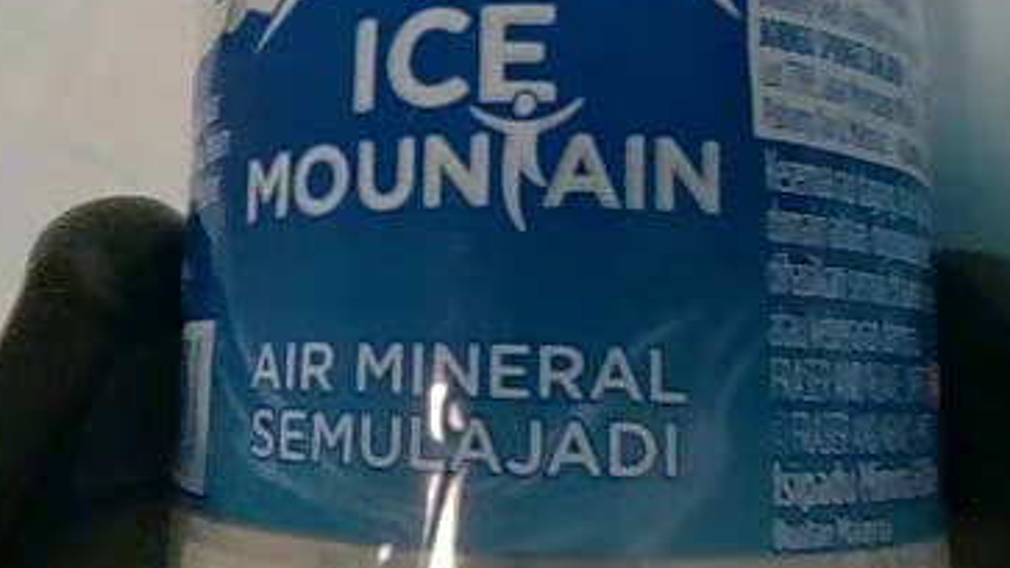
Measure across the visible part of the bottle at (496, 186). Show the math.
Real span ≈ 5.3 cm
Edge pixels: (193, 186), (927, 186)
Span in the image = 927 − 193 = 734 px
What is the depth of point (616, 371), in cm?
6.9
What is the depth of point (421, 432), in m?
0.069
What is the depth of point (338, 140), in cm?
7.3
